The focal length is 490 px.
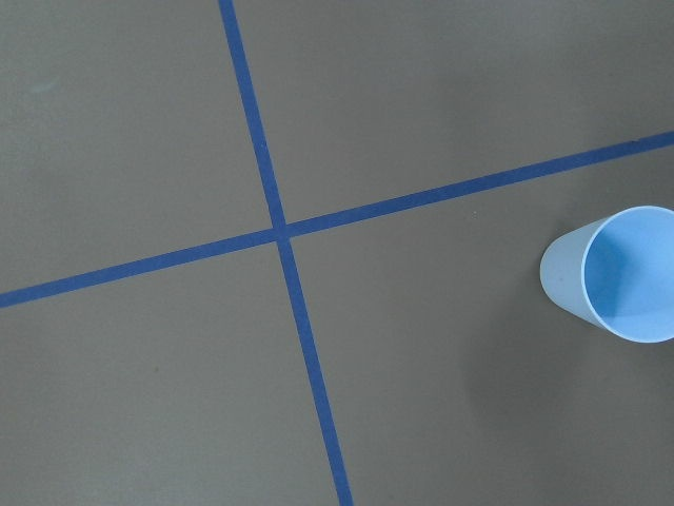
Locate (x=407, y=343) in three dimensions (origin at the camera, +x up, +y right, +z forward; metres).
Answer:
(-0.065, 0.052, 0.361)

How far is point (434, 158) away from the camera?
35.9 centimetres

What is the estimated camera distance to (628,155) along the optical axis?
1.189 ft

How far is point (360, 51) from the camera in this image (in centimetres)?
35.7

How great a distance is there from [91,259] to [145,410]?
0.117 m

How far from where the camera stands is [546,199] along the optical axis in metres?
0.362

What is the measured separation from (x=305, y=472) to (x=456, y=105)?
0.959 ft

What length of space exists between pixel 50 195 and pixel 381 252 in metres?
0.245

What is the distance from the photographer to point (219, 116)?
13.99 inches

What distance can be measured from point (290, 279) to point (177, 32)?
0.647 ft

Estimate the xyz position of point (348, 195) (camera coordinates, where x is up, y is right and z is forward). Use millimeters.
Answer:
(44, 8, 358)

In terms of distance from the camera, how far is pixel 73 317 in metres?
0.355

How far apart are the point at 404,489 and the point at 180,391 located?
0.594ft

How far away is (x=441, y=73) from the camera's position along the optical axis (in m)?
0.358

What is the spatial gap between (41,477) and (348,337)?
24.7 cm

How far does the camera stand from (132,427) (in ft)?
1.174

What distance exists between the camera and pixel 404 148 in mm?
359

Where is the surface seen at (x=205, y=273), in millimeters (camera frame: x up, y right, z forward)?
(-14, -96, 357)
